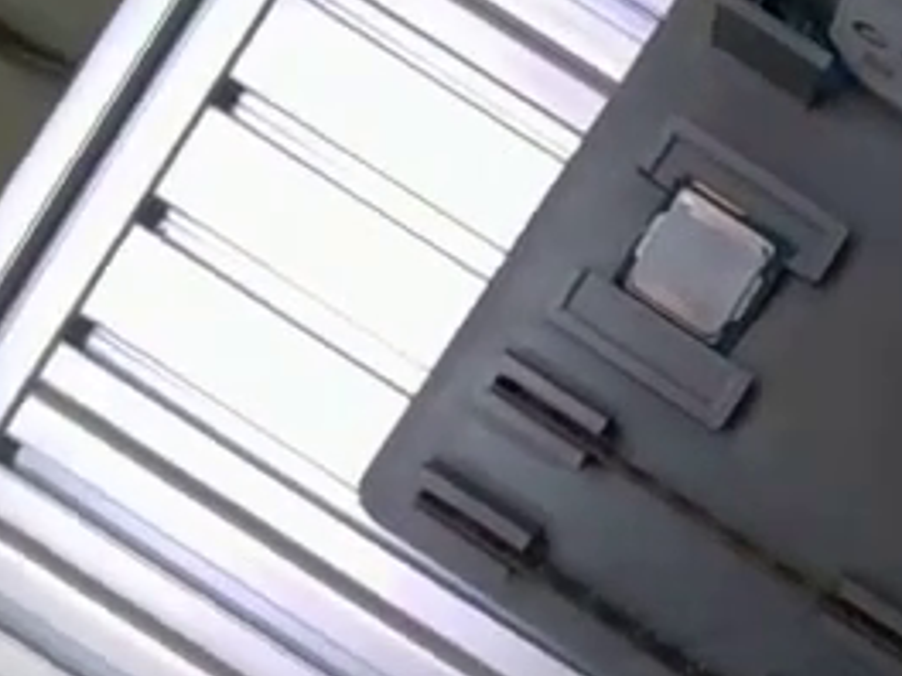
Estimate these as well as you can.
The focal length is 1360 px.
**narrower than 0.079 m, the processor chip? Yes or no?**
yes

